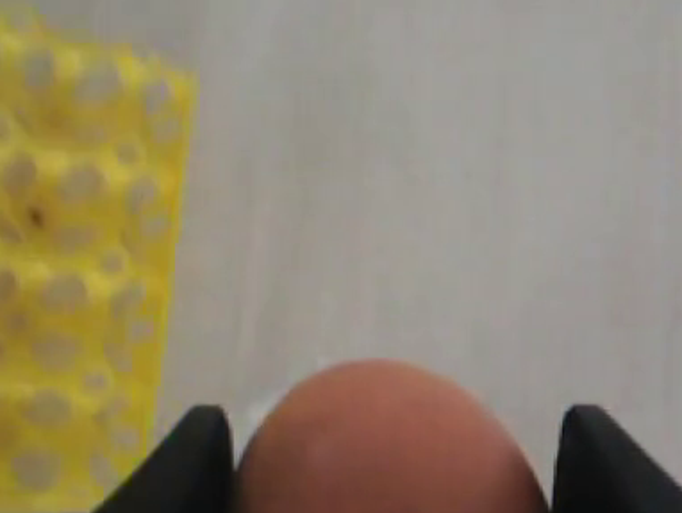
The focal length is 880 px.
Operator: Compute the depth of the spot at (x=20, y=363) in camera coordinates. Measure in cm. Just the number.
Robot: 35.8
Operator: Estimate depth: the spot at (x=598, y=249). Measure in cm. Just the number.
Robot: 52.8
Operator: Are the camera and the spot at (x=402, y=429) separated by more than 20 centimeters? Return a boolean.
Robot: False
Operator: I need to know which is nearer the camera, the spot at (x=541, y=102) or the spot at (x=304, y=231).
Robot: spot at (x=304, y=231)
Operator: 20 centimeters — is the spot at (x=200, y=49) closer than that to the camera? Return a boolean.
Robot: False
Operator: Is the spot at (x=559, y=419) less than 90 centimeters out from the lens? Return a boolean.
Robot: True
